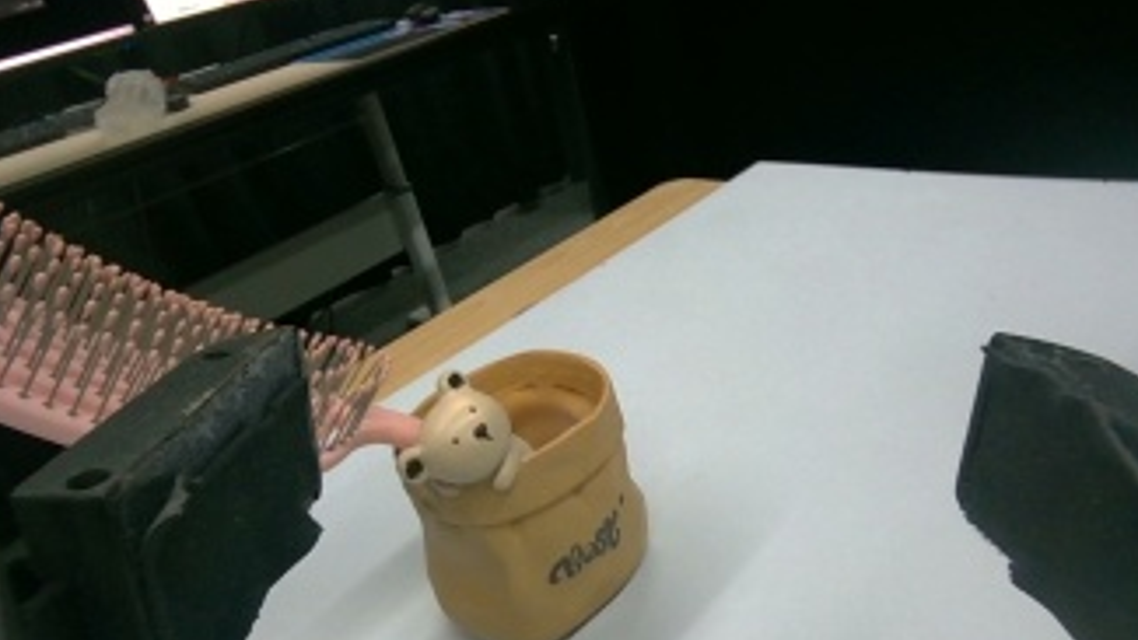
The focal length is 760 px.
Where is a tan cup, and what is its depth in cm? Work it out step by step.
Position in the image: (533, 501)
Edge pixels: (420, 531), (630, 476)
Size in pixels = sqrt((630 - 420)^2 + (531 - 476)^2) = 217 px
Real size: about 7.4 cm
Distance = focal length * real size / size in pixels = 760 * 7.4 / 217 = 25.9 cm
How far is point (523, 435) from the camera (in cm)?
29.7
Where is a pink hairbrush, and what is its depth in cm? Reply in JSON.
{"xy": [33, 320], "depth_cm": 17.9}
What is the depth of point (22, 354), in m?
0.172
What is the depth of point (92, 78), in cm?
135.4
